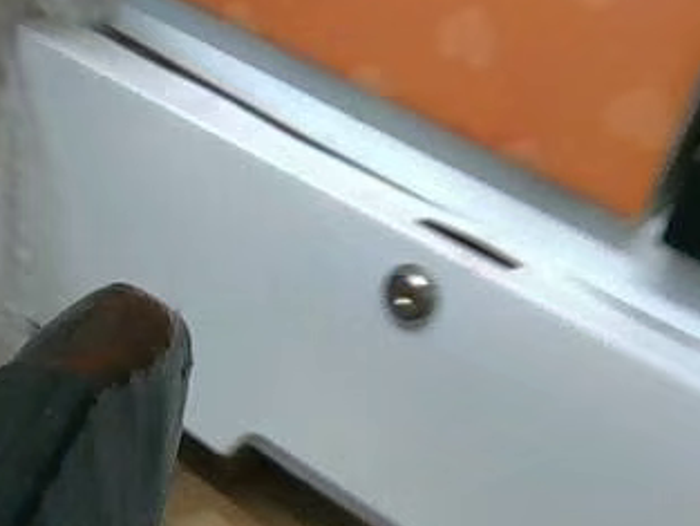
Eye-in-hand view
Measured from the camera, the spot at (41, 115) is 13.9 inches away.
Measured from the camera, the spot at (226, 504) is 19.1 inches away.
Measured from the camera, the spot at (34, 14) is 13.7 inches away.
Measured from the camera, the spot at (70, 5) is 14.0 inches away.
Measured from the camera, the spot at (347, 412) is 12.9 inches away.
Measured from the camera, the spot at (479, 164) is 11.5 inches away.
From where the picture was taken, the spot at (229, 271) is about 13.2 inches away.
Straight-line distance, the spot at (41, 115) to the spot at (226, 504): 9.2 inches.
